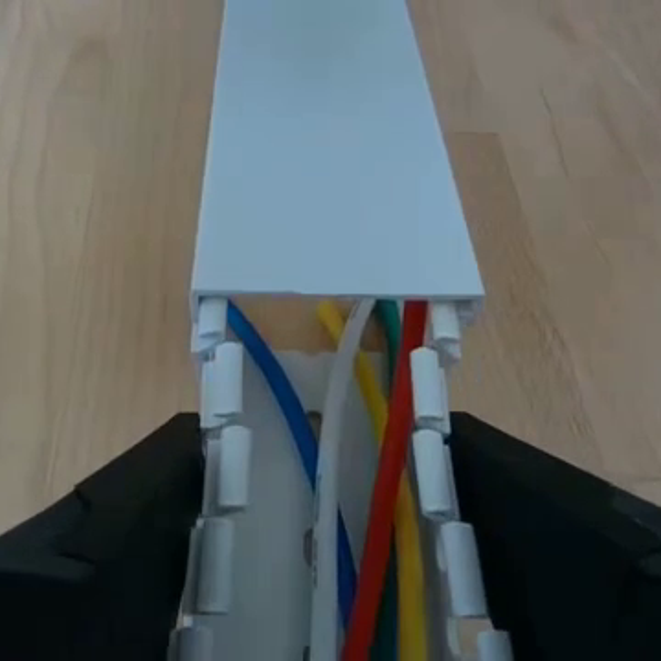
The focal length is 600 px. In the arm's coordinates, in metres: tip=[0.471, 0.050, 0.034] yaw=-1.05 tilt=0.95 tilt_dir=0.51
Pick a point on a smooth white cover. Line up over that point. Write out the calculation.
Smooth white cover: pixel (329, 168)
Where the gripper would land: (321, 481)
Offset right in the picture ≈ 0.001 m
Offset up in the picture ≈ 0.052 m
Picture right, in the arm's axes = (cos(yaw), sin(yaw)) = (cos(-1.05), sin(-1.05)) = (0.498, -0.867)
Picture up, in the arm's axes = (-sin(yaw), cos(yaw)) = (0.867, 0.498)
Move = offset right × picture right + offset up × picture up = 0.001 × (0.498, -0.867) + 0.052 × (0.867, 0.498) = (0.046, 0.025) m
Target = tip + move = (0.471, 0.050) + (0.046, 0.025) = (0.517, 0.075) m
Length of the move = √(0.046² + 0.025²) = 0.052 m
Lined up to begin with (within 0.02 m)? 0.052 ≥ 0.02, so no
